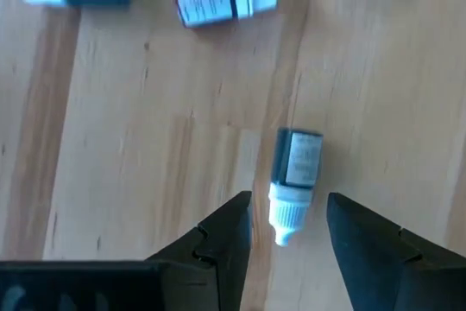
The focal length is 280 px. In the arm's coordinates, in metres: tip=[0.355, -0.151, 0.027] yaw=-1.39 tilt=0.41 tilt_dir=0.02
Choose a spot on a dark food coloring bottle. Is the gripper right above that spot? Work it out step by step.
Dark food coloring bottle: at (298, 159)
Going straight down, the gripper lands at: (294, 206)
Gap right in the image ≈ 0.001 m
Gap up in the image ≈ 0.018 m
Image right, in the arm's axes = (cos(yaw), sin(yaw)) = (cos(-1.39), sin(-1.39)) = (0.180, -0.984)
Image up, in the arm's axes = (-sin(yaw), cos(yaw)) = (0.984, 0.180)
Move = gap right * image right + gap up * image up = 0.001 * (0.180, -0.984) + 0.018 * (0.984, 0.180) = (0.018, 0.002) m
Goal = tip + move = (0.355, -0.151) + (0.018, 0.002) = (0.373, -0.149) m
Length of the move = sqrt(0.018^2 + 0.002^2) = 0.018 m
Lined up (within 0.02 m)? 0.018 < 0.02, so yes
